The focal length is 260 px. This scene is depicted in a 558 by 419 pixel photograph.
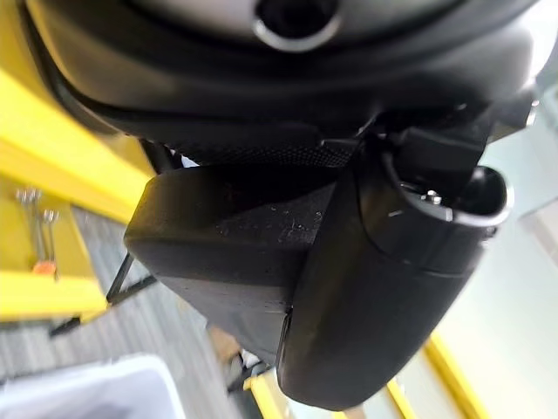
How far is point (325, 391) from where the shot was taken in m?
0.091

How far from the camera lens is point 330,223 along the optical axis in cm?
6.4

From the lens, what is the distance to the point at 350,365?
0.262 ft

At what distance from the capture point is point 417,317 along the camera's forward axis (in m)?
0.064

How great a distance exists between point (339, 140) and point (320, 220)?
23 mm

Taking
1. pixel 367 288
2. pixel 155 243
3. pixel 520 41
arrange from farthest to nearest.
pixel 155 243 → pixel 367 288 → pixel 520 41

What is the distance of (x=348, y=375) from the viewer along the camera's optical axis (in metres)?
0.084

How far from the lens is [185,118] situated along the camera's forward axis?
54 mm

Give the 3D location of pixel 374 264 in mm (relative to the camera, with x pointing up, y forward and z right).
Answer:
(-10, 58, 18)

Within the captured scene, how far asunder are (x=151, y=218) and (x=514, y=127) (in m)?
0.099

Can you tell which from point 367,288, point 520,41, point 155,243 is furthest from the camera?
point 155,243

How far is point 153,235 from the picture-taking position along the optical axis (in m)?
0.083

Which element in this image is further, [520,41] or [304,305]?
[304,305]

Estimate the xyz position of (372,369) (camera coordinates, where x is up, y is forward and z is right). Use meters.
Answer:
(-0.044, 0.078, 0.024)

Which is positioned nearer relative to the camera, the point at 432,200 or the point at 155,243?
the point at 432,200

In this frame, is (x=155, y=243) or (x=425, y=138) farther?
(x=155, y=243)

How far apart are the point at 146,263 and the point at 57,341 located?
3.661ft

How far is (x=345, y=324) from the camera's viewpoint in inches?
2.76

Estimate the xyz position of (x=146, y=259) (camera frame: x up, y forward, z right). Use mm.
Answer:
(-13, 88, -48)

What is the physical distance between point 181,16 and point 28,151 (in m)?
0.407

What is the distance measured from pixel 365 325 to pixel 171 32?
73 mm

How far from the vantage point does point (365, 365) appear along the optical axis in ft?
0.256
